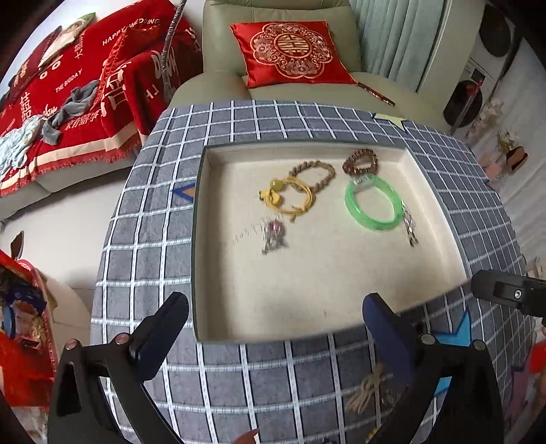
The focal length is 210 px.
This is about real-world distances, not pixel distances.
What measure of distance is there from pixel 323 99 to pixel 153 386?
74.4 centimetres

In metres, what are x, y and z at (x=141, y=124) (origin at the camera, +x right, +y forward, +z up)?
(-0.482, 0.568, 0.393)

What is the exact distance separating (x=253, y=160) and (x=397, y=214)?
0.194m

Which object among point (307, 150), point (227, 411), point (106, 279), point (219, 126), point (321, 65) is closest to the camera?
point (227, 411)

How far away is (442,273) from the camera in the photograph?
0.663 feet

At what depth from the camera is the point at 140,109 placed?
0.527m

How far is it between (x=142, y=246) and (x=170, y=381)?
0.486 feet

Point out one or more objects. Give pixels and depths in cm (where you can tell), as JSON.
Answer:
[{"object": "pendant", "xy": [273, 233], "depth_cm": 20.9}, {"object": "checked table", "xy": [239, 120], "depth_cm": 31.6}, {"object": "red cushion", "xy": [290, 51]}, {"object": "pale green sofa", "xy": [307, 92], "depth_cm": 56.8}]

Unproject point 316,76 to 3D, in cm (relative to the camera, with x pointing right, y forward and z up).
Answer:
(14.8, 60.0, 56.9)

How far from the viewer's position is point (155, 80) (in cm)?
50.6

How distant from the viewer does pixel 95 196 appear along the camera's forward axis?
879mm

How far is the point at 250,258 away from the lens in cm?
20.0

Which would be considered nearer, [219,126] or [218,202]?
[218,202]

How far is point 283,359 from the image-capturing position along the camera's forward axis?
16.1 centimetres

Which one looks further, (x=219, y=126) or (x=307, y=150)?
(x=219, y=126)

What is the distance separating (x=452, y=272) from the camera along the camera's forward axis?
19.4cm

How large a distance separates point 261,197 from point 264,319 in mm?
126

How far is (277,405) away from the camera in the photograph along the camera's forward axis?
14.0 cm
